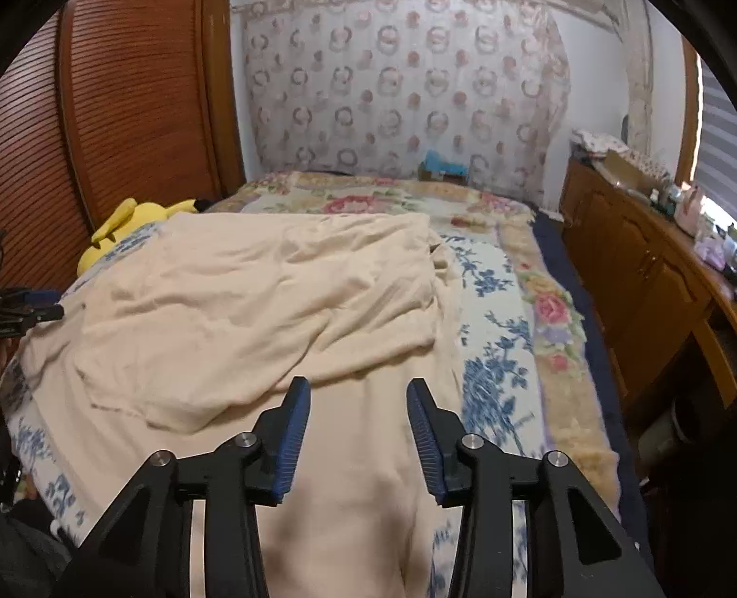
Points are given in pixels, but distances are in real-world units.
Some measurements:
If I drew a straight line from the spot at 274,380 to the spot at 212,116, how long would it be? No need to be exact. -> 56 inches
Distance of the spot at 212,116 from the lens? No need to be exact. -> 41 inches
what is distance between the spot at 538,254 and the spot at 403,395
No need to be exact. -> 37 inches
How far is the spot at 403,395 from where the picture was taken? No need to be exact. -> 8 inches
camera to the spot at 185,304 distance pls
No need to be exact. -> 11 inches
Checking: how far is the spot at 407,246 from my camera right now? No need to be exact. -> 12 inches
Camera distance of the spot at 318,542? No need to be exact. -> 5 inches
